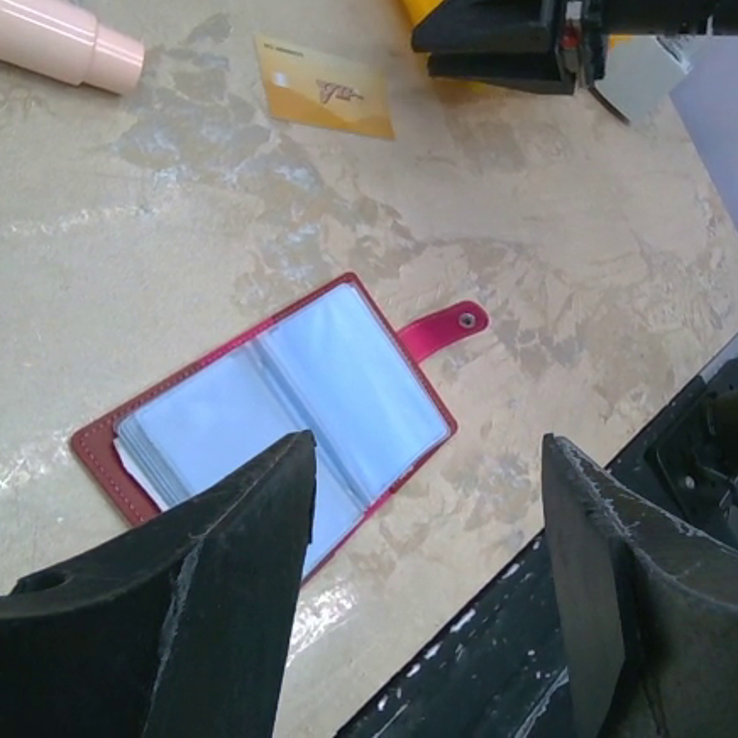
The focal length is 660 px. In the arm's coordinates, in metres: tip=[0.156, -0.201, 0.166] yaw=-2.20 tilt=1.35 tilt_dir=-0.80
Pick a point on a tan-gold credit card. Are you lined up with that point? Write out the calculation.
Tan-gold credit card: at (313, 87)
Spot straight below the gripper: (188, 534)
Gap right in the picture ≈ 0.026 m
Gap up in the picture ≈ 0.254 m
Picture right, in the arm's axes = (cos(yaw), sin(yaw)) = (cos(-2.20), sin(-2.20)) = (-0.589, -0.808)
Picture up, in the arm's axes = (-sin(yaw), cos(yaw)) = (0.808, -0.589)
Move = gap right × picture right + gap up × picture up = 0.026 × (-0.589, -0.808) + 0.254 × (0.808, -0.589) = (0.190, -0.171) m
New position = tip + move = (0.156, -0.201) + (0.190, -0.171) = (0.346, -0.372) m
Distance to move = √(0.190² + (-0.171)²) = 0.256 m
Lined up (within 0.02 m)? 0.256 ≥ 0.02, so no
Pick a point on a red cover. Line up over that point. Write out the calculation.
Red cover: at (454, 324)
Spot straight below the gripper: (188, 534)
Gap right in the picture ≈ 0.130 m
Gap up in the picture ≈ 0.133 m
Picture right, in the arm's axes = (cos(yaw), sin(yaw)) = (cos(-2.20), sin(-2.20)) = (-0.589, -0.808)
Picture up, in the arm's axes = (-sin(yaw), cos(yaw)) = (0.808, -0.589)
Move = gap right × picture right + gap up × picture up = 0.130 × (-0.589, -0.808) + 0.133 × (0.808, -0.589) = (0.031, -0.183) m
New position = tip + move = (0.156, -0.201) + (0.031, -0.183) = (0.187, -0.384) m
Distance to move = √(0.031² + (-0.183)²) = 0.186 m
Lined up before moving (within 0.02 m)? 0.186 ≥ 0.02, so no
